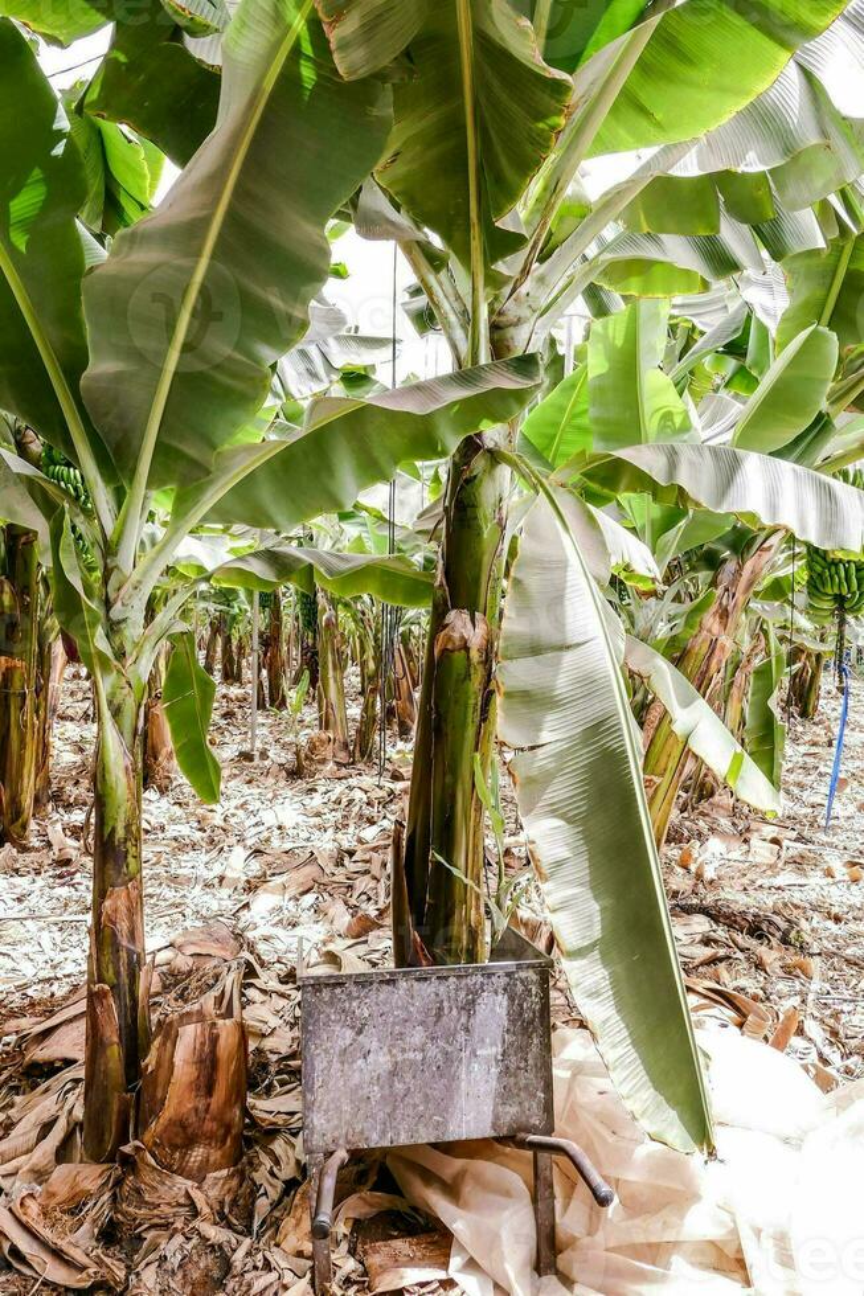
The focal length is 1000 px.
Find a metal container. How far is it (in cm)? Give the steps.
Pixel: (432, 1071)
Endpoints: (304, 1087), (551, 1058)
Span in the image = sqrt((551 - 304)^2 + (1087 - 1058)^2) = 249 px
Physical span: about 62.0 cm
Distance from the camera = focal length * physical span / span in the image = 1000 * 62.0 / 249 = 249.0 cm
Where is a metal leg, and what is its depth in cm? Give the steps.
Pixel: (319, 1243)
Endpoints: (314, 1156), (323, 1295)
Span in the image = sqrt((323 - 314)^2 + (1295 - 1156)^2) = 139 px
Physical span: about 33.4 cm
Distance from the camera = focal length * physical span / span in the image = 1000 * 33.4 / 139 = 240.3 cm
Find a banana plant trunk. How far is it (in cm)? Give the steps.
Pixel: (457, 724)
Endpoints: (433, 962), (476, 438)
Span in the image = sqrt((476 - 433)^2 + (962 - 438)^2) = 526 px
Physical span: about 143.5 cm
Distance from the camera = focal length * physical span / span in the image = 1000 * 143.5 / 526 = 272.8 cm
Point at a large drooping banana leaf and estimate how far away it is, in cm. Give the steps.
Pixel: (594, 829)
Endpoints: (531, 512), (668, 1141)
Span in the image = sqrt((668 - 531)^2 + (1141 - 512)^2) = 644 px
Physical span: about 140.9 cm
Distance from the camera = focal length * physical span / span in the image = 1000 * 140.9 / 644 = 218.8 cm
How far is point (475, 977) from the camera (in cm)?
253.2
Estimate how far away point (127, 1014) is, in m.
2.865
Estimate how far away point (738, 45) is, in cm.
242.1
